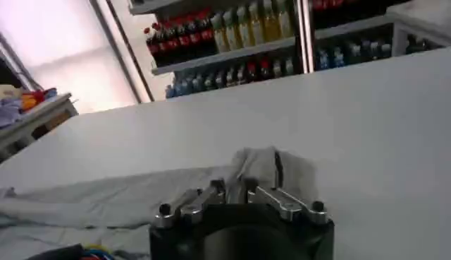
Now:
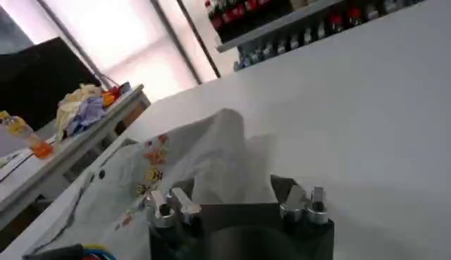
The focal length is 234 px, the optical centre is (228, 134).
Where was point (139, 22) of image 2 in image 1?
[79, 27]
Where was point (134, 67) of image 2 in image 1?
[66, 72]
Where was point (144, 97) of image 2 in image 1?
[70, 106]
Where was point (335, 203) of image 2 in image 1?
[150, 202]
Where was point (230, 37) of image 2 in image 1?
[164, 63]
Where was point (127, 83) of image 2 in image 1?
[54, 88]
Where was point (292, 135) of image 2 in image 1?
[153, 161]
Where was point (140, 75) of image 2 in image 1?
[72, 81]
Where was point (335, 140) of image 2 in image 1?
[171, 166]
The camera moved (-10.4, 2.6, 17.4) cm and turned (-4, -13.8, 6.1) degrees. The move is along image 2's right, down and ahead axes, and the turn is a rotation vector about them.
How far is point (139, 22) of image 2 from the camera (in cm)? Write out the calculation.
Same point in image 1: (79, 27)
Lens distortion: small
With the camera's turn undone = (79, 27) rotated by (4, 13.8, -6.1) degrees = (136, 33)
Shift in y = 33 - 22 = 11 px
Pixels from centre = 33 - 134 = -101 px
Depth = (focal length × move down - pixels from centre × move ahead) / shift = (234 × 2.6 - (-101) × 17.4) / 11 = (608.4 - (-1757.4)) / 11 = 2365.8 / 11 = 215.1 cm
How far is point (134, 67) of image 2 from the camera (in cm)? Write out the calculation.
Same point in image 1: (66, 72)
Lens distortion: small
With the camera's turn undone = (66, 72) rotated by (4, 13.8, -6.1) degrees = (131, 76)
Shift in y = 76 - 67 = 9 px, too small to triangulate
Depth by eye ≈ 249.0 cm
